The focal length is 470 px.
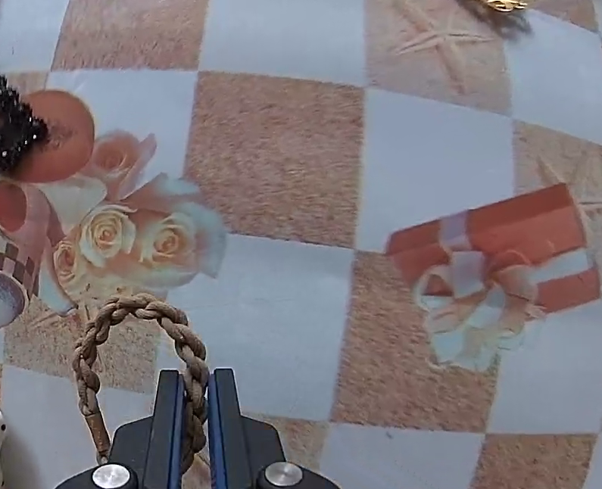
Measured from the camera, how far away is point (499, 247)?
17.6 centimetres

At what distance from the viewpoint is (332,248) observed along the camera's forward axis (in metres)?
0.17

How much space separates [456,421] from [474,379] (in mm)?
17

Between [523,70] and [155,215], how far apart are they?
17.3 cm

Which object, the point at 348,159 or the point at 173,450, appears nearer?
the point at 173,450

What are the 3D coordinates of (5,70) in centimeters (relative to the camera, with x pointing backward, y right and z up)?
(-17.0, -12.9, 8.3)

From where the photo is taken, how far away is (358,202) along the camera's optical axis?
17.4 centimetres

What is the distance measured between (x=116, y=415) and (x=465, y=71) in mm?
200

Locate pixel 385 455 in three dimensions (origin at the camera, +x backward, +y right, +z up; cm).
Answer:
(-16.5, 3.5, -7.9)

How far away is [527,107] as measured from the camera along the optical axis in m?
0.18

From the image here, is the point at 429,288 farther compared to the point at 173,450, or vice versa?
the point at 429,288

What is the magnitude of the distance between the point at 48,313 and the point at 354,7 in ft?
0.59

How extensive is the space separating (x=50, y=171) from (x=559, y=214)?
0.21 meters

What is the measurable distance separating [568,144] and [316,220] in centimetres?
12.4

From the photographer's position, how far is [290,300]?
16.8 centimetres

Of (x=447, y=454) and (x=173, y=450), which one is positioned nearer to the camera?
(x=173, y=450)

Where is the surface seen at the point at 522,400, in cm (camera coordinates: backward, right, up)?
(-17.1, 9.5, -6.1)

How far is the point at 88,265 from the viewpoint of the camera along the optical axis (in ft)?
0.54

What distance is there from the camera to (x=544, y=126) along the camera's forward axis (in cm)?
18.4

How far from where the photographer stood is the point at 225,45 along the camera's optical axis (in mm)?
177

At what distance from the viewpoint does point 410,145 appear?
0.18 metres
